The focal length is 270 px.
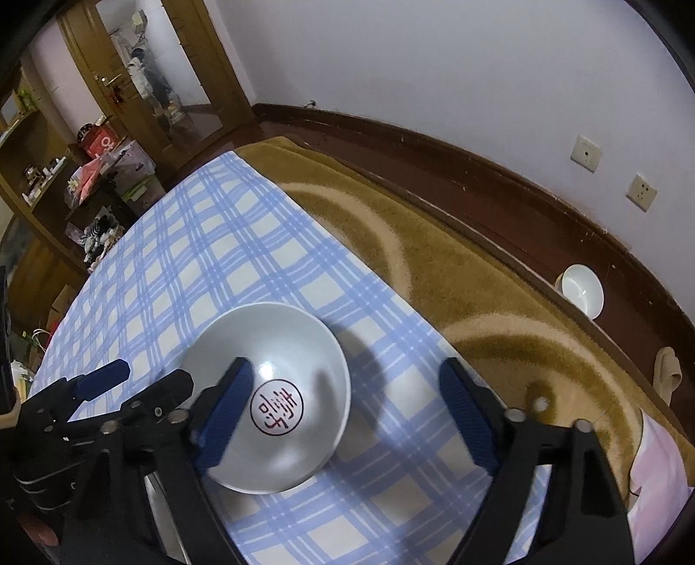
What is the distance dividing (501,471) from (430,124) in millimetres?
1064

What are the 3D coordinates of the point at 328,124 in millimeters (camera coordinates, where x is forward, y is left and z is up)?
(1273, 102, 894)

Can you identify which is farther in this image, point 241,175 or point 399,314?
point 241,175

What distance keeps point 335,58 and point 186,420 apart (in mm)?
1299

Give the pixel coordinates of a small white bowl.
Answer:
(582, 290)

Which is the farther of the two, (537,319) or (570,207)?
(570,207)

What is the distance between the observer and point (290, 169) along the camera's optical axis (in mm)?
334

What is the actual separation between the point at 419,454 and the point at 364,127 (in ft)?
4.211

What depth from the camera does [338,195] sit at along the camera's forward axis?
0.280 meters

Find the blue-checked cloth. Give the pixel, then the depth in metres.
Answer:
[195, 260], 0.264 metres

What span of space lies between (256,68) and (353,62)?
36.62 inches

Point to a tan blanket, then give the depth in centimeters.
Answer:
(434,260), 21.7 centimeters

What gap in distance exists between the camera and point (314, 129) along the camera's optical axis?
1.322 metres

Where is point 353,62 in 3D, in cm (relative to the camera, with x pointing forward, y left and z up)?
(81.3, -2.9, 92.5)

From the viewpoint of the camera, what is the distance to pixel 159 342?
0.219 m

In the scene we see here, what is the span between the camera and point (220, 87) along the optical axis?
134.5 centimetres

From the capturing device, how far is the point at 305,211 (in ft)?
0.897

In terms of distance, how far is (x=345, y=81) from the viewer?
36.88 inches

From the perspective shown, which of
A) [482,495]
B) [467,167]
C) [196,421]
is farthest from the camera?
[467,167]

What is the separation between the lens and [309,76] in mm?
1050
